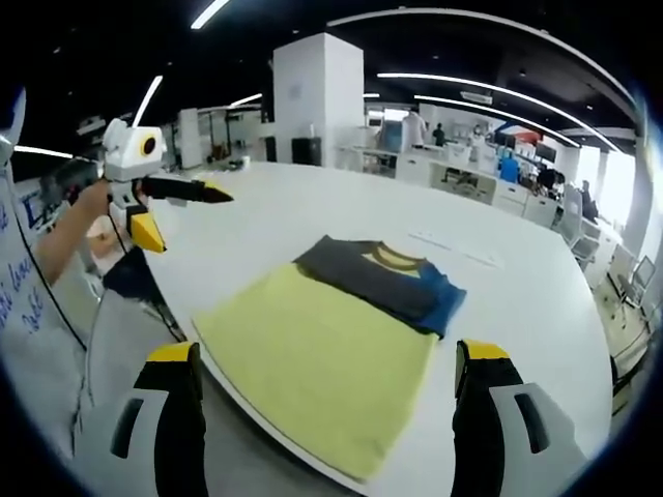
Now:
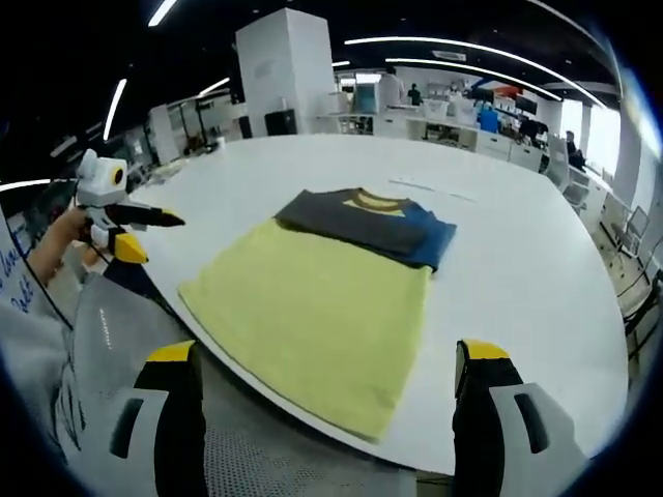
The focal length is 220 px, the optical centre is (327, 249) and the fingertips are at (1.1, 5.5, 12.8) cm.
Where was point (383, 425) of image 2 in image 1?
[373, 469]
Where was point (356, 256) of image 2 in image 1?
[369, 314]
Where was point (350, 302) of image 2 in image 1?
[358, 361]
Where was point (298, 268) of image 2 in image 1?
[313, 320]
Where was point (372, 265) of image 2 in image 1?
[383, 326]
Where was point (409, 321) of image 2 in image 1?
[410, 384]
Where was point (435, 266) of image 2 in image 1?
[442, 333]
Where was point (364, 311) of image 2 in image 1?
[370, 371]
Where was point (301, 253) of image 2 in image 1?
[317, 304]
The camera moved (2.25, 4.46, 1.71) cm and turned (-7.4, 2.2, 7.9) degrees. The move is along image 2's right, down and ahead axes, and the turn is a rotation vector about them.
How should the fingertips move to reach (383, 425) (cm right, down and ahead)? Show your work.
Match in image 1: (373, 469)
Lens distortion: too large to triangulate
Estimated depth: about 15.8 cm
Right of the camera: about 5.4 cm
Down from the camera: about 17.1 cm
Offset = (right, down, depth) - fingertips = (5.4, 17.1, 15.8) - (1.1, 5.5, 12.8) = (4.3, 11.6, 3.0) cm
Is that point where the fingertips would close? no
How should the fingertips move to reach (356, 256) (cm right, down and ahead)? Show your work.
Match in image 1: (369, 314)
Lens distortion: too large to triangulate
Estimated depth: about 35.3 cm
Right of the camera = (x - centre x) * depth / focal length = (356 - 327) * 35.3 / 220 = 4.7 cm
Down from the camera = (y - centre y) * depth / focal length = (256 - 249) * 35.3 / 220 = 1.1 cm
Offset = (right, down, depth) - fingertips = (4.7, 1.1, 35.3) - (1.1, 5.5, 12.8) = (3.6, -4.4, 22.5) cm
Is that point where the fingertips would close? no
